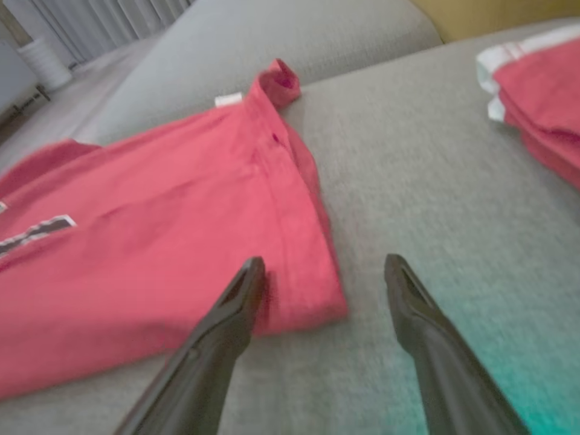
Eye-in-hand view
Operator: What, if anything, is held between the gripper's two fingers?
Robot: Nothing
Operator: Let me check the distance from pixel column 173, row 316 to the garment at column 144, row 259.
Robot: Approx. 41 millimetres
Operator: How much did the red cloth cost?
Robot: Can't tell from the photo
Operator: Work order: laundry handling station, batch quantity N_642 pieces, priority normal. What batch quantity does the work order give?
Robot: The work order gives a batch quantity of N_642 pieces.
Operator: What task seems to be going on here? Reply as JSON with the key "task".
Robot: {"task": "folding or handling clothes"}
